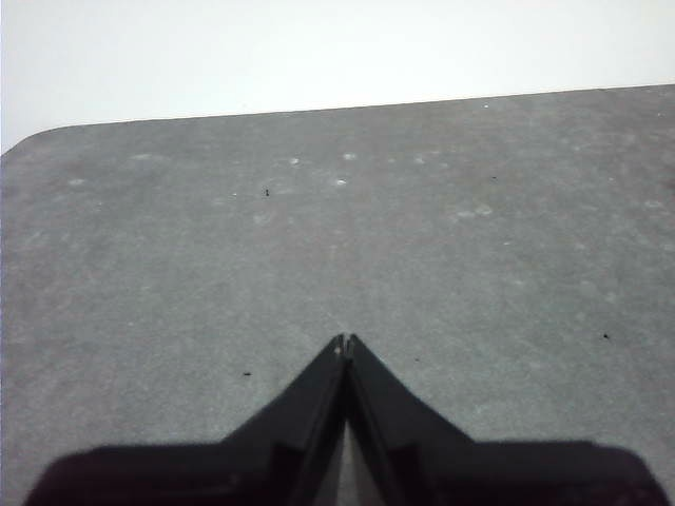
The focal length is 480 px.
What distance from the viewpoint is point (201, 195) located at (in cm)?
49.4

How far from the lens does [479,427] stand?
248mm

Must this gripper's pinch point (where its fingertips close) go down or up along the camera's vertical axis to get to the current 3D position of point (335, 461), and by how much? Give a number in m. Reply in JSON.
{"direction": "down", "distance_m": 0.023}

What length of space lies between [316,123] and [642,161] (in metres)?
0.403

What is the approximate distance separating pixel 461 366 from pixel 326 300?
0.344ft

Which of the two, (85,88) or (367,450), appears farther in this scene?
(85,88)

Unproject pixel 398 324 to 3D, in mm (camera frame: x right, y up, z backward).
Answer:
(35, -46, -317)

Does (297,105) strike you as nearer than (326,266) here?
No

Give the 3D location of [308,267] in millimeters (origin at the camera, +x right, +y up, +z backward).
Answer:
(-29, -10, -377)

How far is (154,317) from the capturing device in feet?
1.087

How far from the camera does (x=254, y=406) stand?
0.264 m

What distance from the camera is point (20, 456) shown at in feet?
0.793

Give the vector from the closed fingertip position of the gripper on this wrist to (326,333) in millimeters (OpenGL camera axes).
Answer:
(-12, -25, -179)

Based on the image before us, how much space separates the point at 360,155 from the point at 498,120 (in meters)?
0.217

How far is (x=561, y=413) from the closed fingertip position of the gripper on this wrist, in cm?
17.5

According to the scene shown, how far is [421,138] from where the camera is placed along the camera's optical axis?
610 millimetres

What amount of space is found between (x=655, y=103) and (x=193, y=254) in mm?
672

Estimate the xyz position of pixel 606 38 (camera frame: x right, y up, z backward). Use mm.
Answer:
(389, 322, -716)

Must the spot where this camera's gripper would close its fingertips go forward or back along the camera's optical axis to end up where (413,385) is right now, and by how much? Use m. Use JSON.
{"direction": "forward", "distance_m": 0.140}

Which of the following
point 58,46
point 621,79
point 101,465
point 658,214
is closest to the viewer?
point 101,465

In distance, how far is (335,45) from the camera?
686 millimetres

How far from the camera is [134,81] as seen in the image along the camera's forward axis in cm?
68.7

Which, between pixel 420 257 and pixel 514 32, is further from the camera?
pixel 514 32

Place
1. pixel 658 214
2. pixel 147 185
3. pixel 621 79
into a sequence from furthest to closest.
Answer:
pixel 621 79, pixel 147 185, pixel 658 214

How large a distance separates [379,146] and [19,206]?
1.306 feet

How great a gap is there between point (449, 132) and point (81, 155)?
471 millimetres

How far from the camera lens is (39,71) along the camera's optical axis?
2.183ft
